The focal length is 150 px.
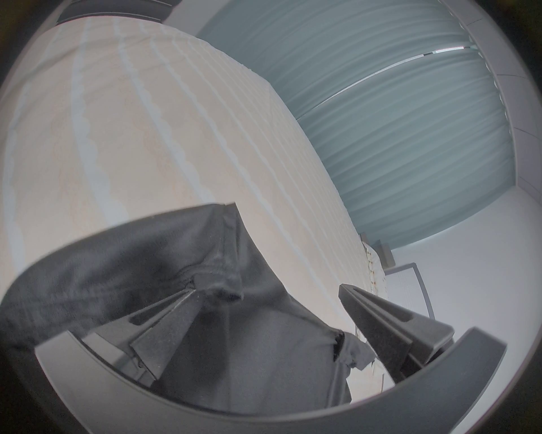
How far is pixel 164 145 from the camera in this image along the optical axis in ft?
0.36

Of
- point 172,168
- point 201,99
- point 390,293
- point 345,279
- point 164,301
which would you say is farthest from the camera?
point 390,293

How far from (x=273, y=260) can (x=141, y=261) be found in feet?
0.45

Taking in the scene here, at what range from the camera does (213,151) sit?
162 millimetres

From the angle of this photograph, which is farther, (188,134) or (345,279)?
(345,279)

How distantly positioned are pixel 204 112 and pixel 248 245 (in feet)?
0.63

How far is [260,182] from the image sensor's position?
0.708 feet

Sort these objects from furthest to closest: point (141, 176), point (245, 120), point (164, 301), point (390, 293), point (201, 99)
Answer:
1. point (390, 293)
2. point (245, 120)
3. point (201, 99)
4. point (141, 176)
5. point (164, 301)

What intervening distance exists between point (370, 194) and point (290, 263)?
1.37 metres

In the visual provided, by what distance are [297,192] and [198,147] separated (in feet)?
0.75

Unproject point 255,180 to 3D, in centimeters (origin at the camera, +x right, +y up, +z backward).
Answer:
(-2.1, 5.2, -20.8)

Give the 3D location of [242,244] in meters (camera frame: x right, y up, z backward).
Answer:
(-0.027, -0.028, -0.142)

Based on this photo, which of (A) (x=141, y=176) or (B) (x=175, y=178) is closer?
(A) (x=141, y=176)

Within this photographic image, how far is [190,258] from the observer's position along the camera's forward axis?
95 mm

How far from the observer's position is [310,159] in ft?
2.06

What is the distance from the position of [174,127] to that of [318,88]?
51.48 inches

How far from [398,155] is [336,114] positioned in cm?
63.6

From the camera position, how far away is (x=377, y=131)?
3.011 feet

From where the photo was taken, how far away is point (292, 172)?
0.35 metres

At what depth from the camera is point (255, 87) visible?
1.515ft

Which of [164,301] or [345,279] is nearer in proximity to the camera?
[164,301]

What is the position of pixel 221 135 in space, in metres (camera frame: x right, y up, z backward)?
(-0.068, 0.113, -0.184)

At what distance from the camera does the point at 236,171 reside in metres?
0.18
